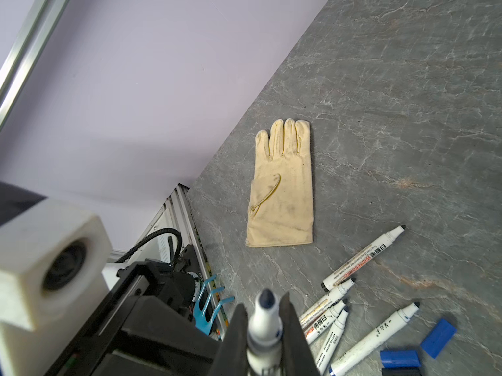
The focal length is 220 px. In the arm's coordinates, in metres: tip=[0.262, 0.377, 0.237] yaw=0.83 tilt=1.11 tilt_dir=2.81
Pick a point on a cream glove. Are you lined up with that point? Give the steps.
Cream glove: at (281, 191)
Spot straight below the gripper: (384, 317)
Offset right in the picture ≈ -0.123 m
Offset up in the picture ≈ 0.189 m
Picture right, in the arm's axes = (cos(yaw), sin(yaw)) = (cos(0.83), sin(0.83)) = (0.675, 0.738)
Picture up, in the arm's axes = (-sin(yaw), cos(yaw)) = (-0.738, 0.675)
Move = offset right × picture right + offset up × picture up = -0.123 × (0.675, 0.738) + 0.189 × (-0.738, 0.675) = (-0.223, 0.037) m
Target = tip + move = (0.262, 0.377) + (-0.223, 0.037) = (0.039, 0.414) m
Length of the move = √((-0.223)² + 0.037²) = 0.226 m
Lined up (within 0.02 m)? 0.226 ≥ 0.02, so no
